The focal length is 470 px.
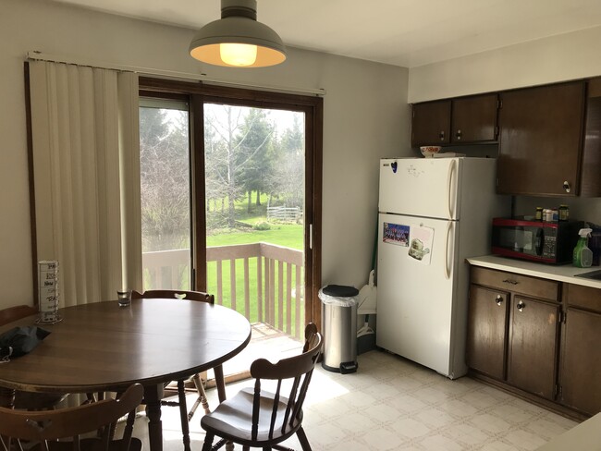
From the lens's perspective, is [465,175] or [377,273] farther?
[377,273]

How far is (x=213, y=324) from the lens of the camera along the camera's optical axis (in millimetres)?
2262

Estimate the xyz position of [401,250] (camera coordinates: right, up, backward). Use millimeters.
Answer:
(822, -206, -3801)

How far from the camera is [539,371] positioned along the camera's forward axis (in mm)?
3094

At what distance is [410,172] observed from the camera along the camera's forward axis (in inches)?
146

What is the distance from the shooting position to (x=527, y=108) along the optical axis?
3.36m

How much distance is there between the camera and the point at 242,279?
3.58 meters

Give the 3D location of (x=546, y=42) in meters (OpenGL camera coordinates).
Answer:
(1.68, 1.25, -3.20)

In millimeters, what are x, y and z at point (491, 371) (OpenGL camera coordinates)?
(1382, -1061, -3389)

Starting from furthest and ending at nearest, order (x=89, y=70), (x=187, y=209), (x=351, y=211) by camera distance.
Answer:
(x=351, y=211), (x=187, y=209), (x=89, y=70)

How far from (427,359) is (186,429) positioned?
6.49 ft

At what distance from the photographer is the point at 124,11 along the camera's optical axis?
272 cm

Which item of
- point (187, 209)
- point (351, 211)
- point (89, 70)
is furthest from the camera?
point (351, 211)

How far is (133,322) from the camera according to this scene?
2.29 m

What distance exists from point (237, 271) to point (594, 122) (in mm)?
2649

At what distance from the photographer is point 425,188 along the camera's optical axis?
3.58 metres

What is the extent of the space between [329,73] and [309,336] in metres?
2.31

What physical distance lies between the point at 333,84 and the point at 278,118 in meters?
0.55

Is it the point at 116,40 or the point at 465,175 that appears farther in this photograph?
the point at 465,175

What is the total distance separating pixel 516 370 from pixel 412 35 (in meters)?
2.41

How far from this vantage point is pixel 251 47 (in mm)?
1892

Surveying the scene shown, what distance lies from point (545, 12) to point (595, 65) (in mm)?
554

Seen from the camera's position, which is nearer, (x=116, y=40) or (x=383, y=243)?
(x=116, y=40)
